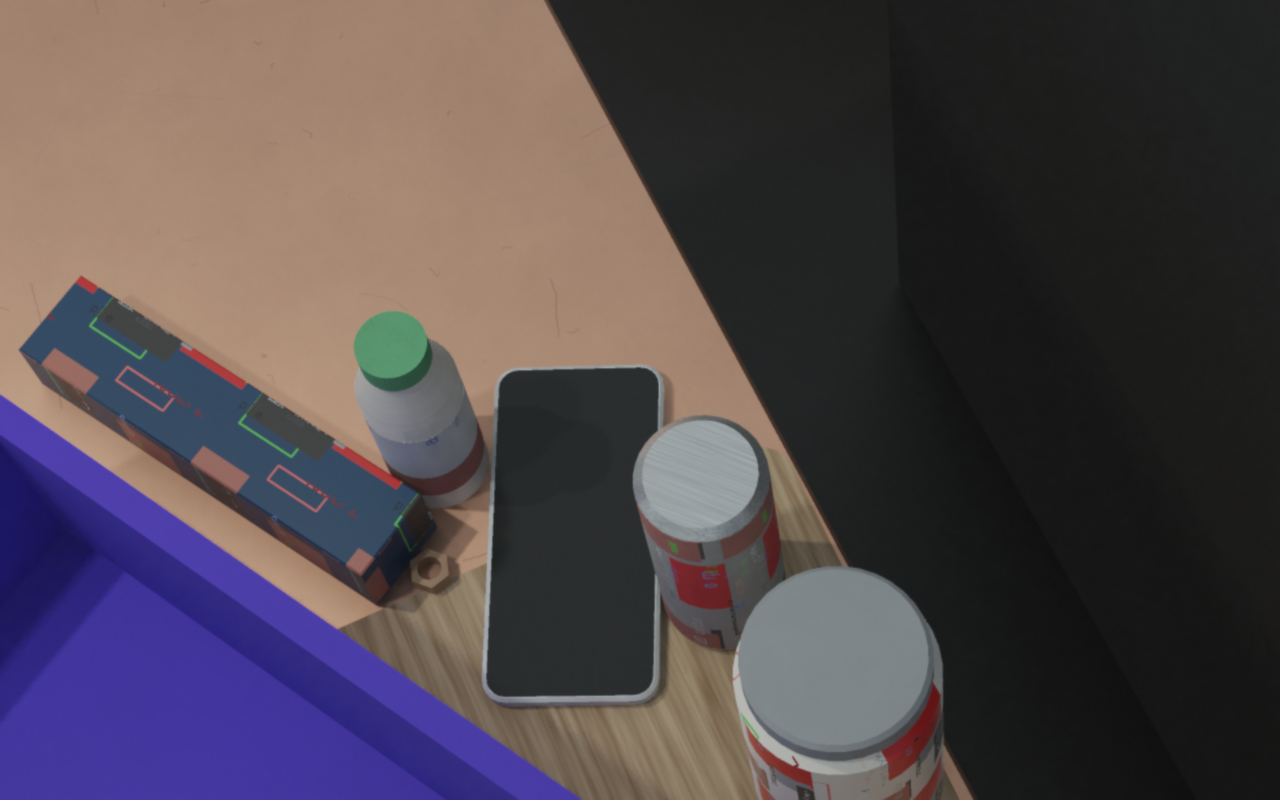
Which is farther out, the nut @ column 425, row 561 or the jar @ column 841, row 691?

nut

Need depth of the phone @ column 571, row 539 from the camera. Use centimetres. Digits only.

123.9

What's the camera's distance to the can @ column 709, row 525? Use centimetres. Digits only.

110.0

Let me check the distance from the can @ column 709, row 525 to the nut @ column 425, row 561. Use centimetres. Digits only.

19.0

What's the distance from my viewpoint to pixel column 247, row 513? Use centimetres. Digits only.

125.4

